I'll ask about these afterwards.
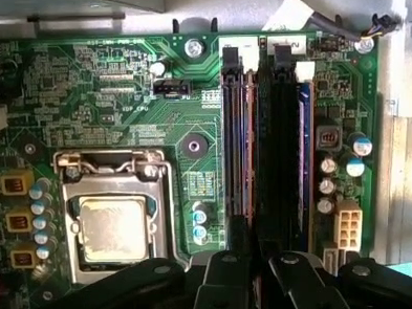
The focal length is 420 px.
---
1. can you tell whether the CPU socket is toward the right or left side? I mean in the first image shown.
Left.
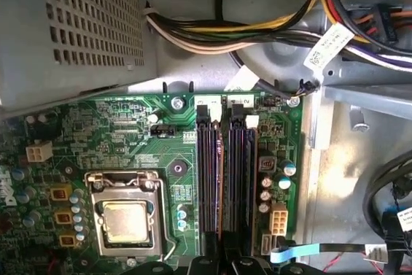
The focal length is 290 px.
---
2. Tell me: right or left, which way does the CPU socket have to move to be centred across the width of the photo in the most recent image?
Right.
